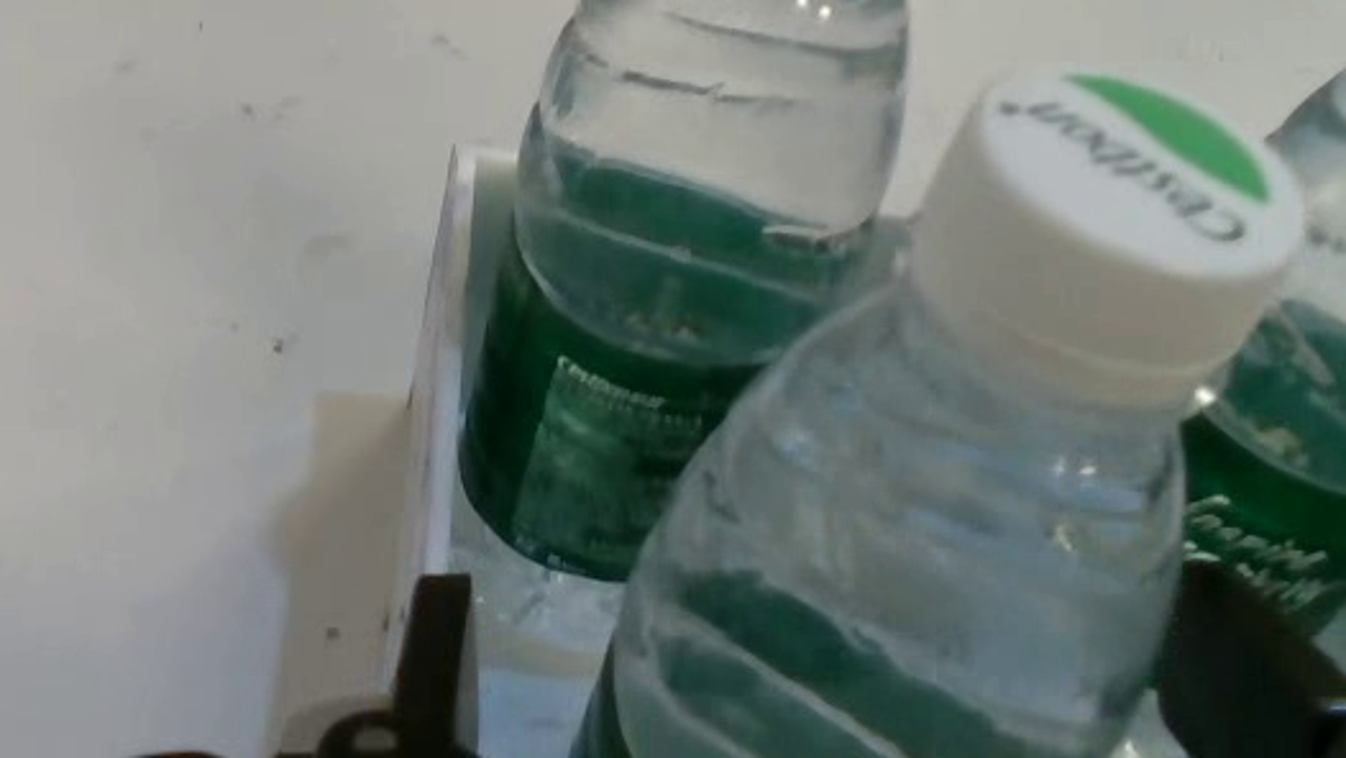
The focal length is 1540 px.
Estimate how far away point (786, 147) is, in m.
0.226
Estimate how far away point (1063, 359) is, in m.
0.138
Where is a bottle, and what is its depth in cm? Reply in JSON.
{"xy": [889, 641], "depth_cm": 15.7}
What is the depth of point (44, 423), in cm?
33.9
